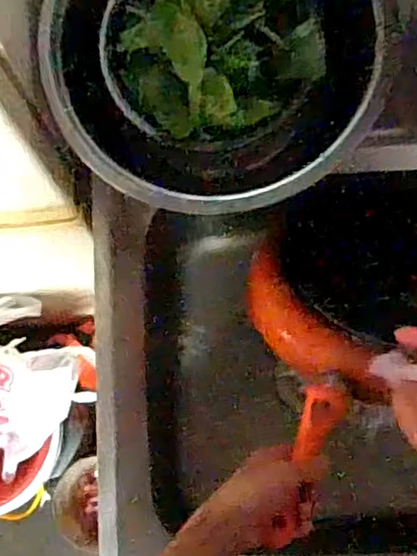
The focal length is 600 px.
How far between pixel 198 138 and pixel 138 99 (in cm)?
7.6

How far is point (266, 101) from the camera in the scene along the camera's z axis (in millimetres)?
647

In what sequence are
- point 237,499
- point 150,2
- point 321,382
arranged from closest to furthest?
point 237,499
point 321,382
point 150,2

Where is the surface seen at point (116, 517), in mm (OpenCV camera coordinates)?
(-101, 260, 615)

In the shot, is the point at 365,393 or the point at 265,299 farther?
the point at 265,299

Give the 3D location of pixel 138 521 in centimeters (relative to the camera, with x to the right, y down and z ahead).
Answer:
(-7.9, 26.9, 62.7)

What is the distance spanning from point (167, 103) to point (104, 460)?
14.88 inches

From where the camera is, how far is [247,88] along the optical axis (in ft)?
2.073

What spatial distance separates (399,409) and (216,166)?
12.19 inches

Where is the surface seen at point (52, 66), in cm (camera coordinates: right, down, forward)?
(-15.5, -20.1, 63.9)

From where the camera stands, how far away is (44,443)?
1.087 m

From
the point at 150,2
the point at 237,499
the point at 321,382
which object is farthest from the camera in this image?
the point at 150,2

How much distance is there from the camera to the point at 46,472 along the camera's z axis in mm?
1087

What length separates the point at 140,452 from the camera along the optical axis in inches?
25.74

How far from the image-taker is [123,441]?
2.114 ft

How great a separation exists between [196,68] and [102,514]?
465 mm

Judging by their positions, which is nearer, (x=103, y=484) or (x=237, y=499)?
(x=237, y=499)

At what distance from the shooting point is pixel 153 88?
65.4 centimetres

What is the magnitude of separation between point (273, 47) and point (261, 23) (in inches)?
1.10

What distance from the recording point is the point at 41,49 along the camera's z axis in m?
0.638

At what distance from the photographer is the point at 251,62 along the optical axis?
629 mm

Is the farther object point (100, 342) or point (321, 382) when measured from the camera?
point (100, 342)

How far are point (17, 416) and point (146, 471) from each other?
486 millimetres
